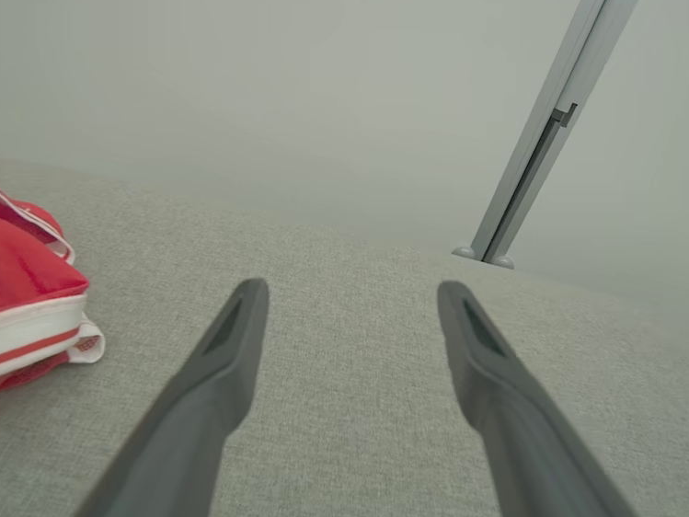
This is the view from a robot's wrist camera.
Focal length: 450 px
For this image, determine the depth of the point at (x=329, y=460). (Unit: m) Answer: around 0.214 m
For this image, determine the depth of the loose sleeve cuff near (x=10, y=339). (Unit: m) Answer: around 0.188 m
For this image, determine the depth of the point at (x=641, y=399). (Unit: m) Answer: around 0.300 m
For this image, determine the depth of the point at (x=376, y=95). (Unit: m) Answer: around 0.647 m
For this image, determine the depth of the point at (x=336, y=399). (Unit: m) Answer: around 0.245 m
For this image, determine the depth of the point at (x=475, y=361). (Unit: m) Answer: around 0.077 m
